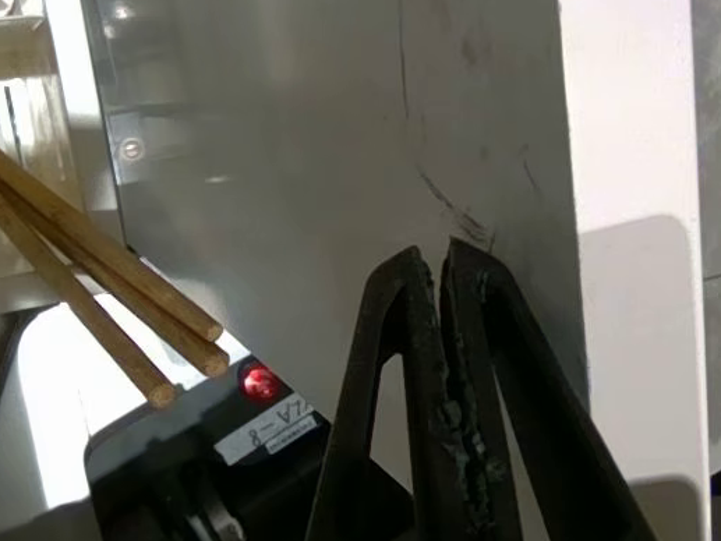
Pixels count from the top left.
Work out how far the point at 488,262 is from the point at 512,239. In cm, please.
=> 0.6 cm.
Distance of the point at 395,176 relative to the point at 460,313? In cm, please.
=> 5.2 cm.
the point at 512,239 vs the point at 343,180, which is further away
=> The point at 343,180.
